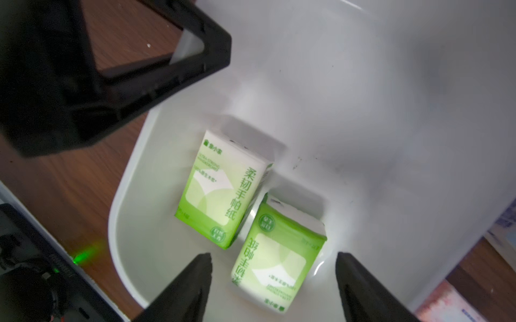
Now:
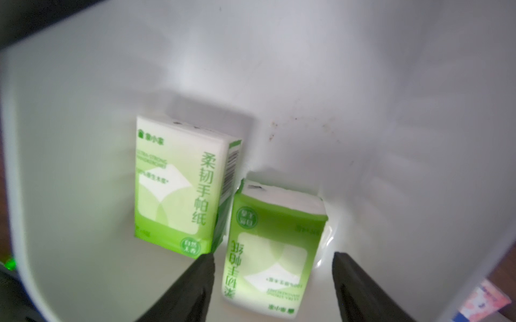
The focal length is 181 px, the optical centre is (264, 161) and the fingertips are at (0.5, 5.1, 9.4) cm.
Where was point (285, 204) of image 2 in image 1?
[296, 219]
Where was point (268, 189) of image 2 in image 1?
[285, 205]
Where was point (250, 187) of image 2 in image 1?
[272, 200]
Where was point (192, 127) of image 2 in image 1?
[243, 147]
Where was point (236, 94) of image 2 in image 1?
[276, 129]
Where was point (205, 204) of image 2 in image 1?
[239, 204]
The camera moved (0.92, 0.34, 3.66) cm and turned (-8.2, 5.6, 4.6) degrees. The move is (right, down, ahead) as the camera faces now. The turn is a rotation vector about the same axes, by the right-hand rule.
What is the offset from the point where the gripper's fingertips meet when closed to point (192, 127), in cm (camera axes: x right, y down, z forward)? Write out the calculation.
Same point in image 1: (243, 147)
Lens distortion: small
With the camera's turn undone = (243, 147) rotated by (8.2, -5.6, -4.6) degrees = (222, 123)
Parallax in x = 222 - 192 = 30 px
Pixels from centre = 222 - 264 = -42 px
Depth = (focal length × move right - pixels from centre × move ahead) / parallax = (181 × 0.92 - (-42) × 3.66) / 30 = (166.52 - (-153.72)) / 30 = 320.24 / 30 = 10.7 cm
Right of the camera = (x - centre x) × depth / focal length = (192 - 264) × 10.7 / 181 = -4.3 cm
Down from the camera = (y - centre y) × depth / focal length = (127 - 161) × 10.7 / 181 = -2.0 cm
From the fingertips = (right, down, depth) - fingertips = (-4.3, -2.0, 10.7) - (0.5, 5.1, 9.4) = (-4.8, -7.1, 1.3) cm
Between the fingers? no
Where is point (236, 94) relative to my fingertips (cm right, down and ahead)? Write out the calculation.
Same point in image 1: (276, 129)
Lens distortion: small, but non-square pixels can throw off triangulation
Estimated depth ≈ 11.6 cm
Right of the camera ≈ -1.8 cm
Down from the camera ≈ -4.0 cm
From the fingertips = (right, down, depth) - fingertips = (-1.8, -4.0, 11.6) - (0.5, 5.1, 9.4) = (-2.3, -9.1, 2.2) cm
Between the fingers? no
